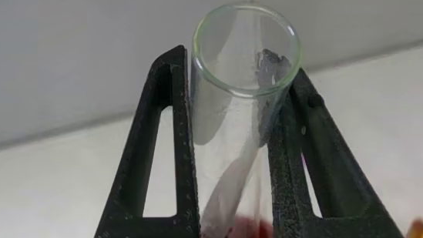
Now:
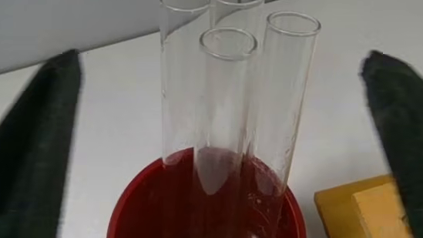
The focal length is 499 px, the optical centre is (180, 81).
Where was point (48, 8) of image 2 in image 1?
[97, 84]
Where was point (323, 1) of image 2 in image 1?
[334, 81]
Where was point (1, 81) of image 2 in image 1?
[50, 144]
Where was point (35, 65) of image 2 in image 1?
[80, 130]
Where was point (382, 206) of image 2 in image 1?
out of view
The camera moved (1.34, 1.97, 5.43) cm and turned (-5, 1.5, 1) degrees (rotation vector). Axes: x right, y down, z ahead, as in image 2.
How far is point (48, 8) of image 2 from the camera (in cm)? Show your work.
Match in image 1: (97, 84)
Lens distortion: small
With the camera's turn undone = (97, 84) rotated by (5, -1.5, -1) degrees = (83, 42)
Parallax in x = 83 − 48 = 35 px
Pixels from centre = 83 − 180 = -97 px
Depth = (focal length × move right − pixels from centre × move ahead) ÷ parallax = (499 × 1.34 − (-97) × 5.43) ÷ 35 = (668.66 − (-526.71)) ÷ 35 = 1195.37 ÷ 35 = 34.2 cm
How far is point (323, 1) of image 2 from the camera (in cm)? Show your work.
Match in image 1: (334, 81)
Lens distortion: small
With the camera's turn undone = (334, 81) rotated by (5, -1.5, -1) degrees = (320, 35)
Parallax in y = 35 − 1 = 34 px
Pixels from centre = 35 − 81 = -46 px
Depth = (focal length × move down − pixels from centre × move ahead) ÷ parallax = (499 × 1.97 − (-46) × 5.43) ÷ 34 = (983.03 − (-249.78)) ÷ 34 = 1232.81 ÷ 34 = 36.3 cm
